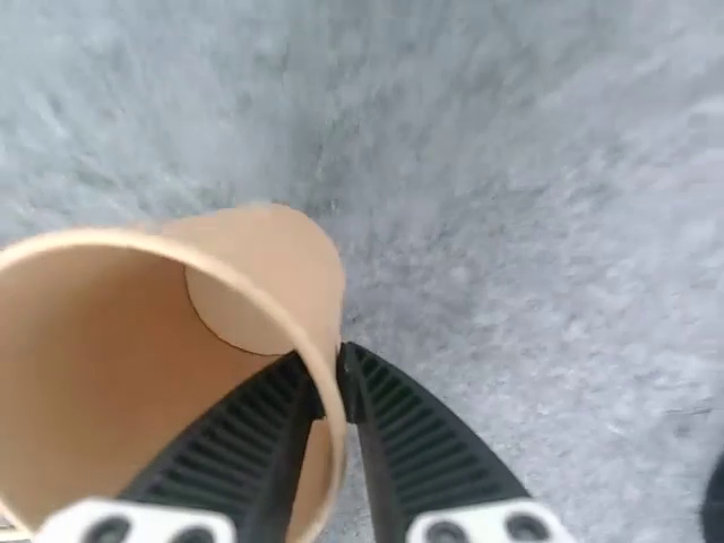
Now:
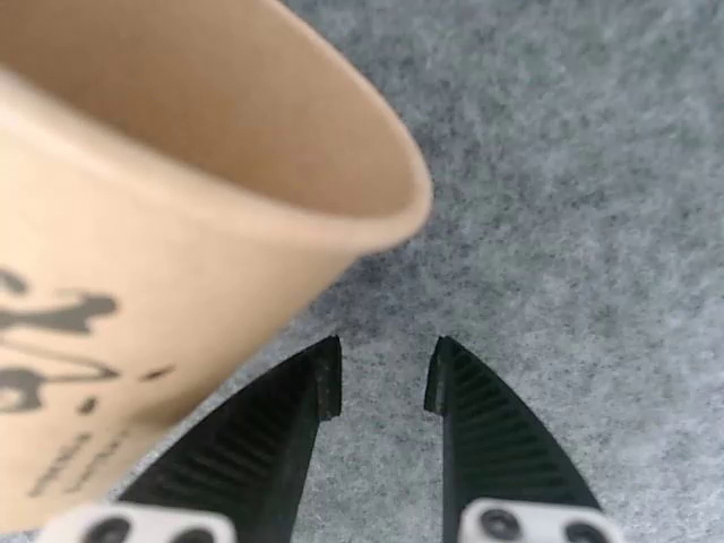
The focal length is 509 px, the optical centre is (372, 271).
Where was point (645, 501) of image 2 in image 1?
hidden
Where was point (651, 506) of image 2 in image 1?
hidden
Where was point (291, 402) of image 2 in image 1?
on the gripper
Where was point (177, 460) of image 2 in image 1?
on the gripper
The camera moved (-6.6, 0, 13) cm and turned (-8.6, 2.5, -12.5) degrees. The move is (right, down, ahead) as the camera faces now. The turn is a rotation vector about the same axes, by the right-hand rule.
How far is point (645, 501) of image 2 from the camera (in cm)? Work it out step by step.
Same point in image 1: hidden, so can't triangulate
Depth by eye ≈ 14.6 cm
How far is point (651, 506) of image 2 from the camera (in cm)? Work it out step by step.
Same point in image 1: hidden, so can't triangulate
Depth by eye ≈ 14.7 cm
